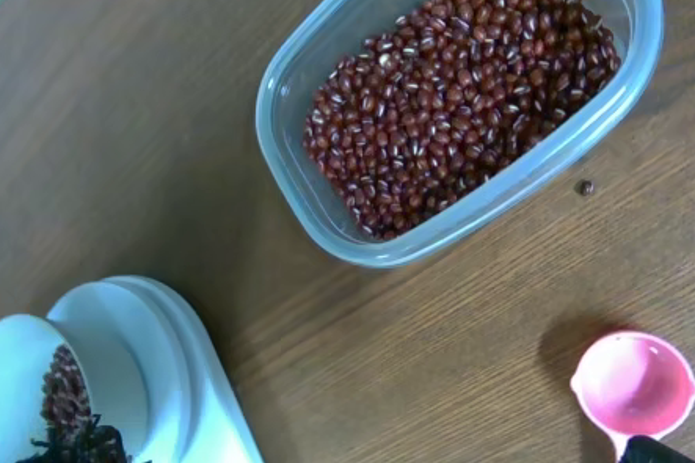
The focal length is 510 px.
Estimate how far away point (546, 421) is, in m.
0.252
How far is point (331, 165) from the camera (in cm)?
24.9
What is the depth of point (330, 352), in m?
0.303
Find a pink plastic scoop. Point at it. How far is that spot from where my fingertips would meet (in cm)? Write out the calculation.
Where the fingertips would meet: at (375, 457), depth ~ 9.5 cm
Pink plastic scoop: at (634, 382), depth ~ 22.3 cm
Ahead = object depth - fingertip depth = 22.3 - 9.5 = 12.8 cm
Right of the fingertips ~ 11.4 cm
Down from the fingertips ~ 1.4 cm
Straight-line distance = sqrt(ahead**2 + right**2 + down**2) = sqrt(12.8**2 + 11.4**2 + 1.4**2) = 17.2 cm
